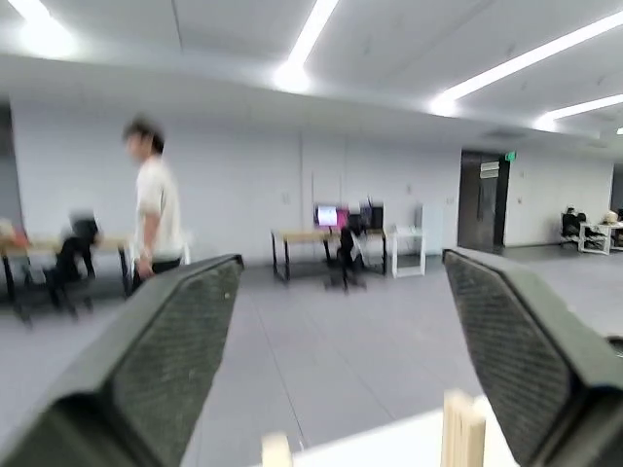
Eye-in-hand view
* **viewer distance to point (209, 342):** 8cm
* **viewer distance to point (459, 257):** 9cm
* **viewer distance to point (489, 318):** 7cm
